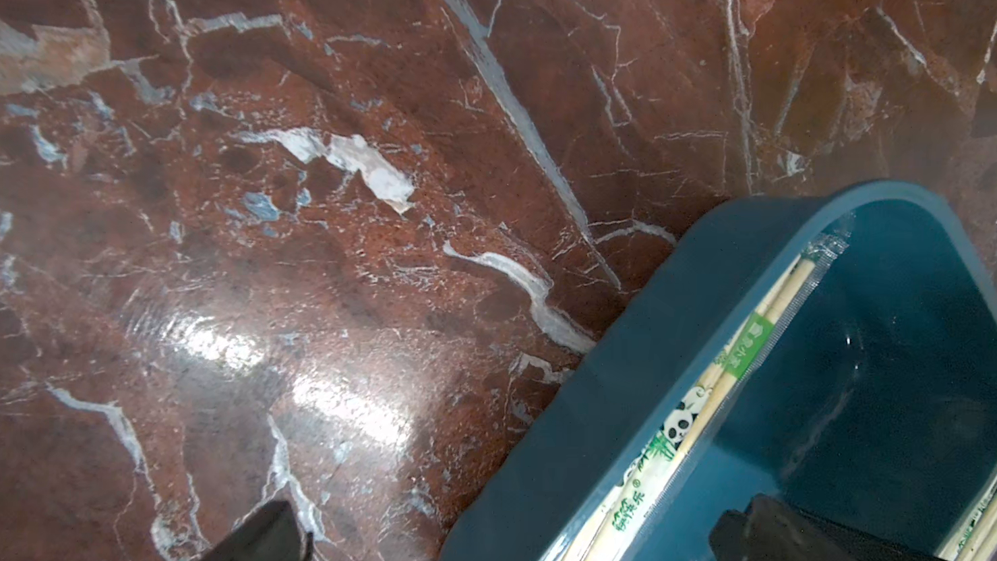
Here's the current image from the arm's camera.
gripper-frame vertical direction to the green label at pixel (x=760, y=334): Down.
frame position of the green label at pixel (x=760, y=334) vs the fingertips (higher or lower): Higher.
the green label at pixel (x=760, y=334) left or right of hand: Right.
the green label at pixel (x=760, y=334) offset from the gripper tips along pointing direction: 0.100 meters.
